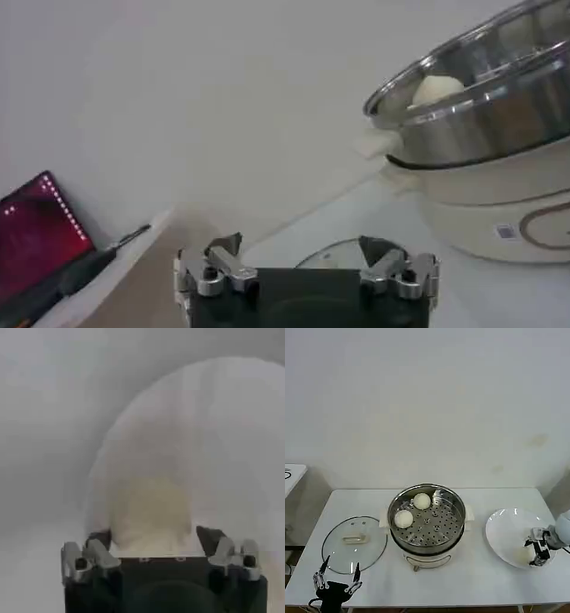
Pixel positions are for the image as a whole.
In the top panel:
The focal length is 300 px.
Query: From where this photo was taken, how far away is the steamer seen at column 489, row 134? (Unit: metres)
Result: about 0.264 metres
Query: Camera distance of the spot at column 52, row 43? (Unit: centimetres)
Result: about 67.0 centimetres
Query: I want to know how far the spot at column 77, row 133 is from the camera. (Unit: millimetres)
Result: about 727 millimetres
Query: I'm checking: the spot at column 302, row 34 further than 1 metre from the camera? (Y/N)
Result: N
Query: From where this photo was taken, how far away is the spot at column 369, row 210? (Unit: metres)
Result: about 0.630 metres
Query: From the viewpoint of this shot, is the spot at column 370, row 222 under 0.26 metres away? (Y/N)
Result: N
